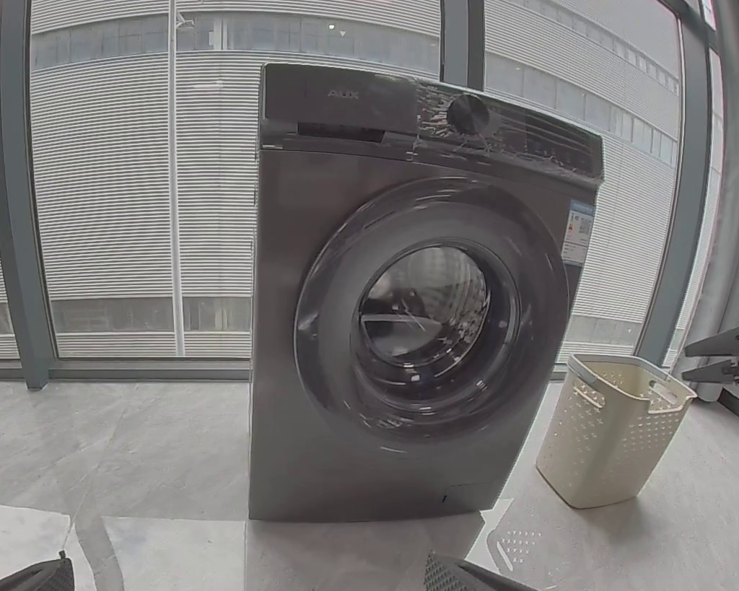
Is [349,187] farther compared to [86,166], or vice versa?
[86,166]

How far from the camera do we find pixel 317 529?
2.301 ft

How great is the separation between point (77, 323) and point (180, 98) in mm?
882

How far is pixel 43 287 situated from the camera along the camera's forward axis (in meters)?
1.007

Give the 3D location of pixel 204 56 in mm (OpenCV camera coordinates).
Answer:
(-459, -793, 1050)

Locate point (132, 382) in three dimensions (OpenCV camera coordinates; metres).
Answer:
(-0.830, 0.294, 1.123)

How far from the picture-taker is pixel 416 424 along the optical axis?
69.4 centimetres

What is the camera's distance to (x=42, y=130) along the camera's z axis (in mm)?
907

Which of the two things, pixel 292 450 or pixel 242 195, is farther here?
pixel 242 195

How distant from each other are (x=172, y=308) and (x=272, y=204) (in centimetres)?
90.4

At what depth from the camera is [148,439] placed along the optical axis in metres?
0.847

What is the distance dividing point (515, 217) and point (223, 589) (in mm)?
811

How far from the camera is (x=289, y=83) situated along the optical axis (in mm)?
479

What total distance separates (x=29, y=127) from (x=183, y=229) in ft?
2.173

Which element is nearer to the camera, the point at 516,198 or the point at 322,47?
the point at 516,198

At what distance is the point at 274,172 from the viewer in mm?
505

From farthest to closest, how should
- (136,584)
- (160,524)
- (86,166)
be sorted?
(86,166), (160,524), (136,584)

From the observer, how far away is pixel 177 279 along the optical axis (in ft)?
3.908

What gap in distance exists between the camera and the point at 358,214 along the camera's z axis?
55.4cm

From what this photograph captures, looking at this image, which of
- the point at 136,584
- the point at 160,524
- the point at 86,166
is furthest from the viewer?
the point at 86,166

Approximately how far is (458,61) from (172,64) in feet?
2.995

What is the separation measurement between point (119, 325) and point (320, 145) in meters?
1.089

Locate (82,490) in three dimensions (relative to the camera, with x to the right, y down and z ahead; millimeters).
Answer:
(-640, 441, 607)
